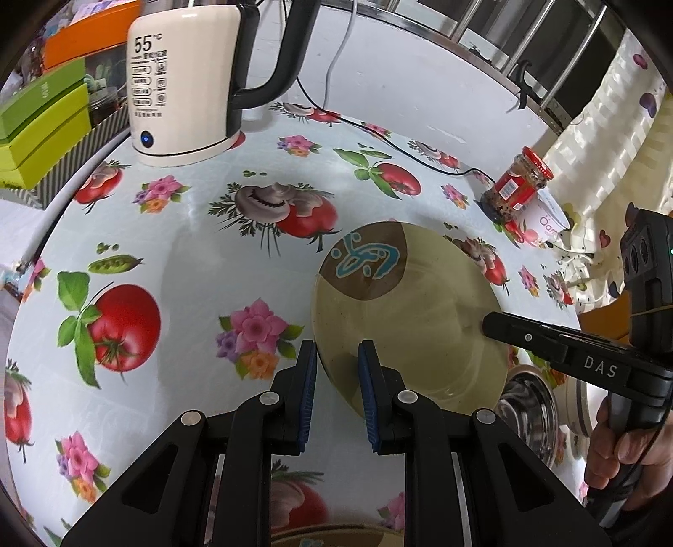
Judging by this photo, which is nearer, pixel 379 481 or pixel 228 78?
pixel 379 481

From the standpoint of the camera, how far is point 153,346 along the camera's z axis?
0.459ft

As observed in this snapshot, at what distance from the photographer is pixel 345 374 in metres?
0.118

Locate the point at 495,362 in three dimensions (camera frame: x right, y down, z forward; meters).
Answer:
(0.110, 0.054, 0.146)

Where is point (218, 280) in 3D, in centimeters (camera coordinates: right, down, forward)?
(-8.6, -0.2, 17.9)

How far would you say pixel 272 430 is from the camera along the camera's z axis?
0.067m

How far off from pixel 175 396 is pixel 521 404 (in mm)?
284

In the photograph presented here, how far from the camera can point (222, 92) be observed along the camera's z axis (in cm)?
18.8

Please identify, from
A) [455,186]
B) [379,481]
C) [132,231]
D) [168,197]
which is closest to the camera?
[379,481]

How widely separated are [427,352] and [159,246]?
214 millimetres

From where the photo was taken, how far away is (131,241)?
168 mm

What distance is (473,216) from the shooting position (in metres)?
0.344

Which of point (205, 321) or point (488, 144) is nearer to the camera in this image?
point (205, 321)

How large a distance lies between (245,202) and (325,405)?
0.185 metres

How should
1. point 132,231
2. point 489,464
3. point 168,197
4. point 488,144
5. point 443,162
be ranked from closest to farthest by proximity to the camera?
point 489,464, point 132,231, point 168,197, point 443,162, point 488,144

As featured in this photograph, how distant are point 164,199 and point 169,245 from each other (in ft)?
0.193

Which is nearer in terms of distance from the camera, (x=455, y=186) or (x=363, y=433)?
(x=363, y=433)

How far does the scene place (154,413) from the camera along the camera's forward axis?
11.9 cm

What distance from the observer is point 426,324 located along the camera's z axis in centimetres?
15.7

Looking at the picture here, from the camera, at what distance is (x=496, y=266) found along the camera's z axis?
299 mm

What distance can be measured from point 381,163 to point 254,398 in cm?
33.9

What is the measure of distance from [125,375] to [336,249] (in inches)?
6.52

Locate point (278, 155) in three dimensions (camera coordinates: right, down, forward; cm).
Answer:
(-6.7, -15.1, 27.4)
